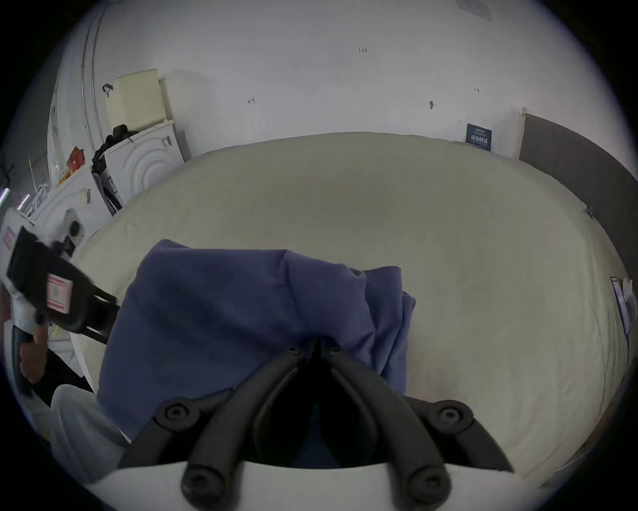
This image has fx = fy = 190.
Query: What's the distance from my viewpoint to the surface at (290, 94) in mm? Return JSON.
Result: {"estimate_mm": 757}
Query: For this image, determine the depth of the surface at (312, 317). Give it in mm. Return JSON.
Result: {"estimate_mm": 112}
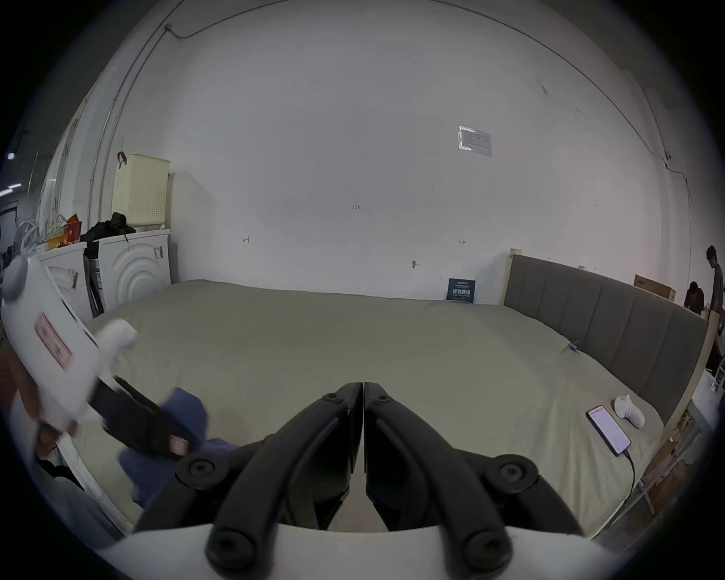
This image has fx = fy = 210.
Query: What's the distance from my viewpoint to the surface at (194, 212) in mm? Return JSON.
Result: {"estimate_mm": 1068}
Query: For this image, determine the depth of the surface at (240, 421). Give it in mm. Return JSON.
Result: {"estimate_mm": 292}
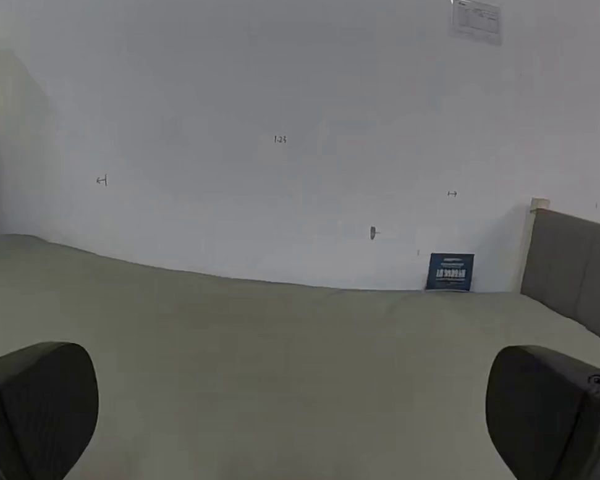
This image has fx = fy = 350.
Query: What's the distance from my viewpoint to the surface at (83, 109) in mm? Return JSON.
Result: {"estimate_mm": 1063}
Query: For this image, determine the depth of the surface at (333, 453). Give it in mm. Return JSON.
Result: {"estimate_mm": 466}
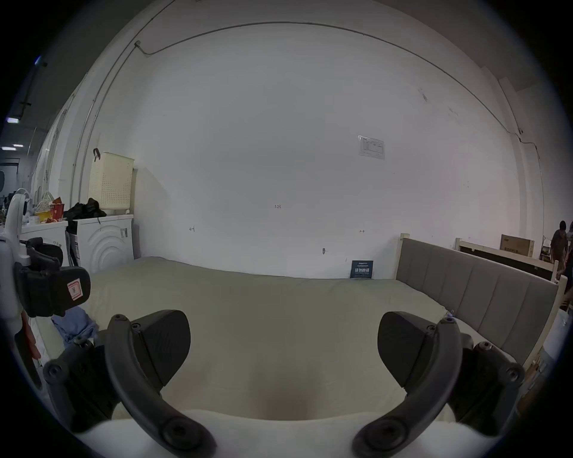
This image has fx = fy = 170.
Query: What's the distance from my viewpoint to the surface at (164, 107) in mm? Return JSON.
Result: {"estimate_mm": 1048}
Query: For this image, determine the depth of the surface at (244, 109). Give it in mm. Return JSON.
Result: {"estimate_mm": 1058}
